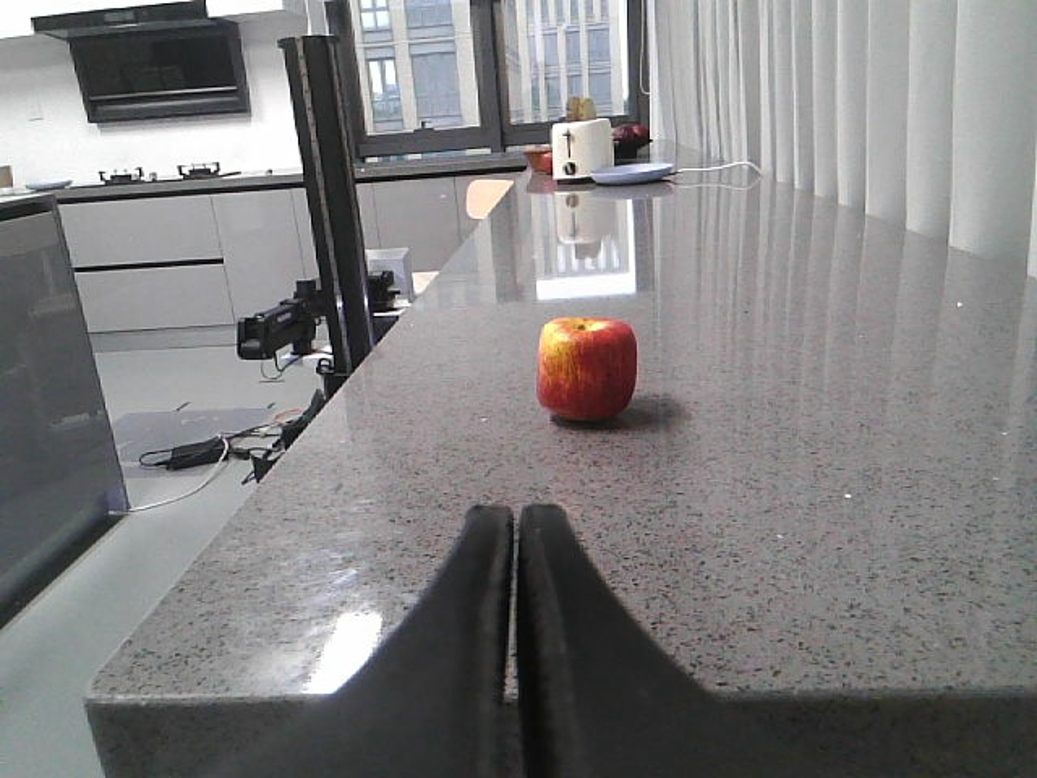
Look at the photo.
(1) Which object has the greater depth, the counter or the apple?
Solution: the apple
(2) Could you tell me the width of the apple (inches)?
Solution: 2.5 in
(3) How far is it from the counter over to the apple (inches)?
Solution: 7.0 in
